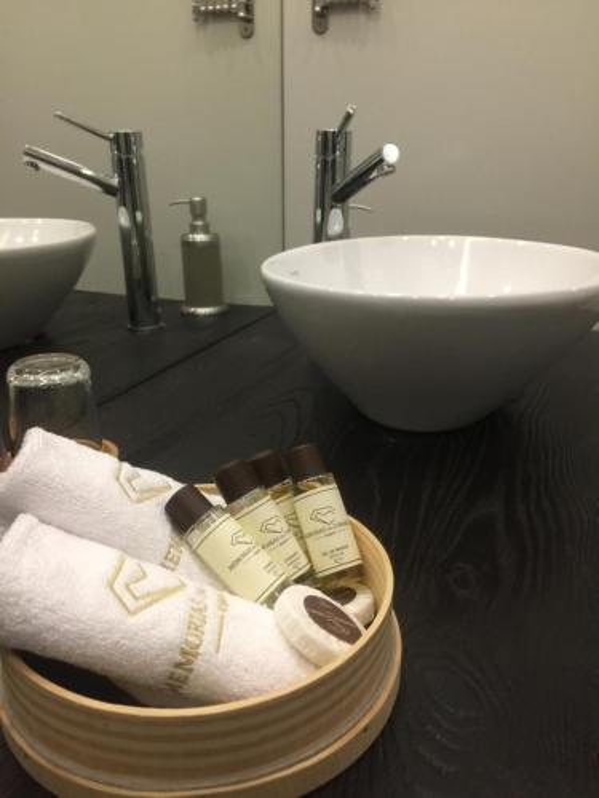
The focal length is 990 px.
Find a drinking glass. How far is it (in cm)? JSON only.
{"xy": [51, 398], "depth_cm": 74.6}
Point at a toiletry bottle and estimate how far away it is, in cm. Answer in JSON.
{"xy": [323, 517], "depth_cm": 62.2}
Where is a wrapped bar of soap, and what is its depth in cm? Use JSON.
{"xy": [315, 624], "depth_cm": 54.2}
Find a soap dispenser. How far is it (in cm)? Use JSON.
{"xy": [202, 264], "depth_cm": 128.4}
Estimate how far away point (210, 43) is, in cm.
123.4
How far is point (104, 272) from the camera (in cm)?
119.9
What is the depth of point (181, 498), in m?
0.598
